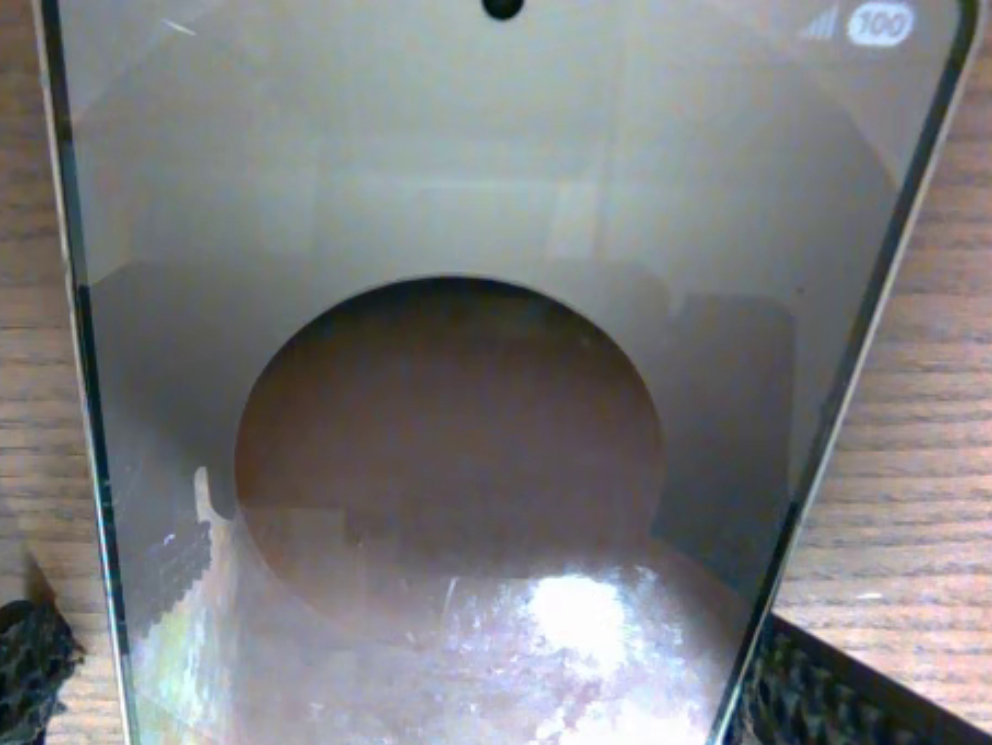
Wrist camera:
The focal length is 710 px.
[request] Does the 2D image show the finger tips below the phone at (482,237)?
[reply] Yes
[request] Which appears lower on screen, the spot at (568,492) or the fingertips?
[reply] The fingertips
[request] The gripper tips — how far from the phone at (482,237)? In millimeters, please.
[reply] Roughly 55 mm
